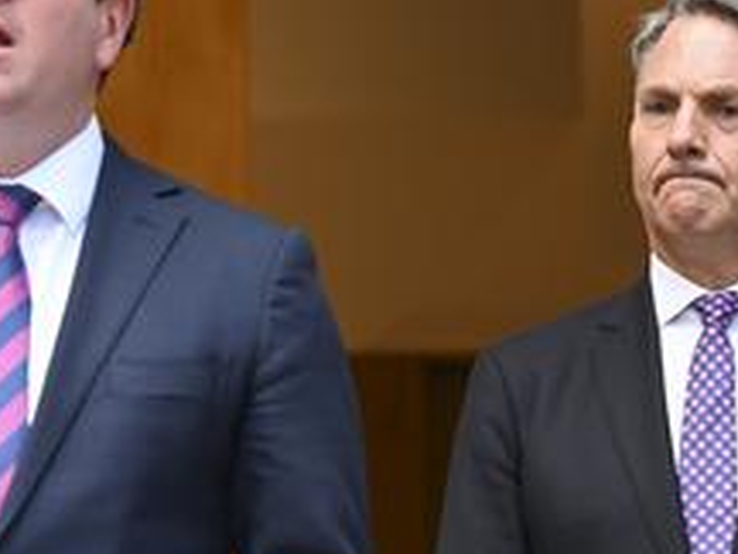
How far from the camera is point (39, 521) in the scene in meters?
5.62

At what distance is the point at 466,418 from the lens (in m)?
7.07

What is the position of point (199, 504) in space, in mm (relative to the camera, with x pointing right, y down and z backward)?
(-157, 212, -5753)

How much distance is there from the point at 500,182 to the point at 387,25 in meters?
0.89

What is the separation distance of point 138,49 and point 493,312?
31.4 feet

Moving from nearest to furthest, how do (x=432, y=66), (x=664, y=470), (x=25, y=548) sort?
1. (x=25, y=548)
2. (x=664, y=470)
3. (x=432, y=66)

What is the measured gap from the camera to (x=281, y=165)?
19.7 m

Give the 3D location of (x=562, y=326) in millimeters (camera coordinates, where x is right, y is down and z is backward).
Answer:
(225, 58, -7181)

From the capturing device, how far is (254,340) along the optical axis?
5803mm

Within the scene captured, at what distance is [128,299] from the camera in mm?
5788

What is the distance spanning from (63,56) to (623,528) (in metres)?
1.26

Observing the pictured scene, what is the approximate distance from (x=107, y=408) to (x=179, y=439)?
0.08 metres

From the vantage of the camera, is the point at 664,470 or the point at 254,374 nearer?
the point at 254,374

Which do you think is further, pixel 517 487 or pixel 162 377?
pixel 517 487

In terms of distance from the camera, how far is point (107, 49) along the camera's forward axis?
5.93 m

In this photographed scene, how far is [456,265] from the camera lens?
65.3ft

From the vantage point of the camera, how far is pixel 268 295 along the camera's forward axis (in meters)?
5.83

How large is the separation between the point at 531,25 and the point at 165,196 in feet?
42.4

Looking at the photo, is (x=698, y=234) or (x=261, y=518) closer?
(x=261, y=518)

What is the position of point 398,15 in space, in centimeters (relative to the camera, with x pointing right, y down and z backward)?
(9, -80, -1891)

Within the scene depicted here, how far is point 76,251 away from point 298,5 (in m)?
13.0

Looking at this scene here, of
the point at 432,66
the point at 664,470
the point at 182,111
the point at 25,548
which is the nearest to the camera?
the point at 25,548

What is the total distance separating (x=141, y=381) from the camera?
225 inches
